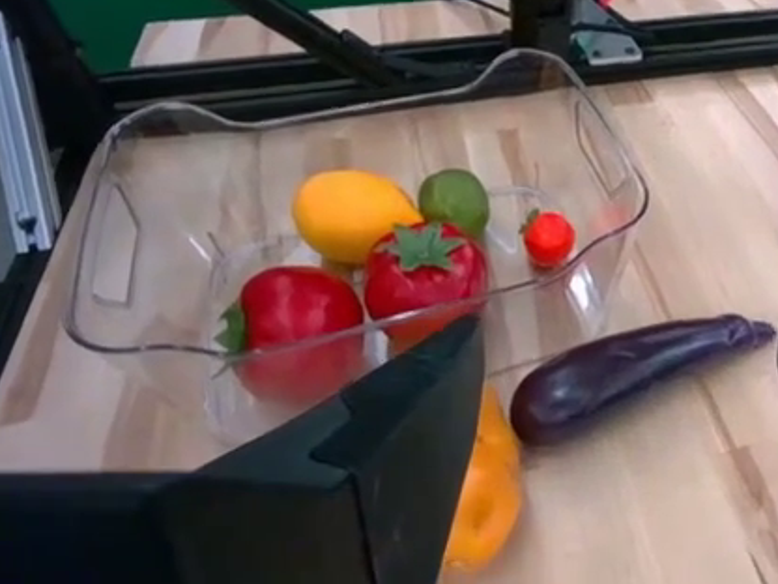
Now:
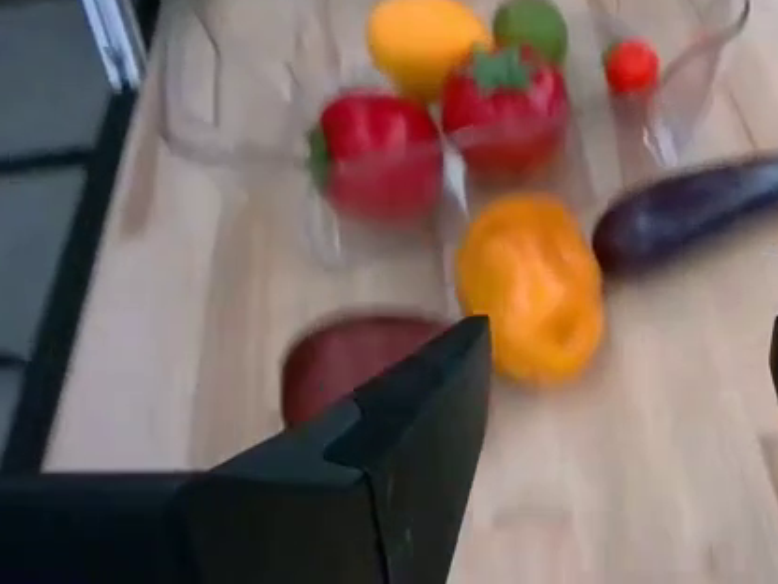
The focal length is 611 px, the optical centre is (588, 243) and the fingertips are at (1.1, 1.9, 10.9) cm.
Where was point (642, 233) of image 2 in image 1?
[559, 401]
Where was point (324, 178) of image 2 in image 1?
[238, 357]
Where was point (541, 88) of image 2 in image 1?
[462, 264]
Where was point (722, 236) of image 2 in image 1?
[637, 401]
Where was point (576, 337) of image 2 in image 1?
[493, 520]
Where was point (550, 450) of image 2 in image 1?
out of view
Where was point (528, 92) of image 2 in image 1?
[449, 268]
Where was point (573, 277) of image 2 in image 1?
[490, 457]
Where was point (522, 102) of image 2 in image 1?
[443, 278]
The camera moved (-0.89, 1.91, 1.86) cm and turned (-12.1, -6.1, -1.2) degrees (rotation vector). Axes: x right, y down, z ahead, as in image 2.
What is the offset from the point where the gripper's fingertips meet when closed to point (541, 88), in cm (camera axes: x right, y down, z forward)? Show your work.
Match in image 1: (462, 264)
Lens distortion: small
Without the rotation = (462, 264) rotated by (12.1, 6.1, 1.2) degrees = (528, 132)
Shift in y = 132 - 88 = 44 px
Pixels from centre = 132 - 243 = -111 px
Depth = (focal length * move down - pixels from centre * move ahead) / shift = (611 * 1.91 - (-111) * 1.86) / 44 = (1167.01 - (-206.46)) / 44 = 1373.47 / 44 = 31.2 cm
Right of the camera = (x - centre x) * depth / focal length = (541 - 588) * 31.2 / 611 = -2.4 cm
Down from the camera = (y - centre y) * depth / focal length = (88 - 243) * 31.2 / 611 = -7.9 cm
Offset = (right, down, depth) - fingertips = (-2.4, -7.9, 31.2) - (1.1, 1.9, 10.9) = (-3.5, -9.8, 20.3) cm
If I closed now, would that point be between the fingertips? no
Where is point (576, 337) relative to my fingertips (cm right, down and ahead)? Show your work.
Match in image 1: (493, 520)
Lens distortion: small
Without the rotation = (493, 520) rotated by (12.1, 6.1, 1.2) degrees = (559, 373)
Shift in y = 373 - 337 = 36 px
Pixels from centre = 373 - 243 = 130 px
Depth = (focal length * move down - pixels from centre * move ahead) / shift = (611 * 1.91 - 130 * 1.86) / 36 = (1167.01 - 241.8) / 36 = 925.21 / 36 = 25.7 cm
Right of the camera = (x - centre x) * depth / focal length = (576 - 588) * 25.7 / 611 = -0.5 cm
Down from the camera = (y - centre y) * depth / focal length = (337 - 243) * 25.7 / 611 = 4.0 cm
Offset = (right, down, depth) - fingertips = (-0.5, 4.0, 25.7) - (1.1, 1.9, 10.9) = (-1.6, 2.1, 14.8) cm
If I closed now, would that point be between the fingertips? no
